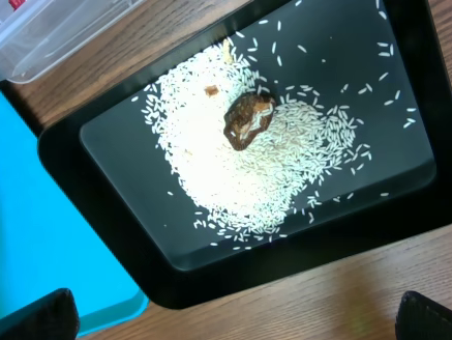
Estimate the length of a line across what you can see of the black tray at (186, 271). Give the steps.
True size ≈ 27.2 cm
Opposite edges: (73, 201), (448, 82)
Size in the image = √((448 − 73)² + (201 − 82)²) = 393 px
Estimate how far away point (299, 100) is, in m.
0.242
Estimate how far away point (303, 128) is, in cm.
24.9
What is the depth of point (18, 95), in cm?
27.3
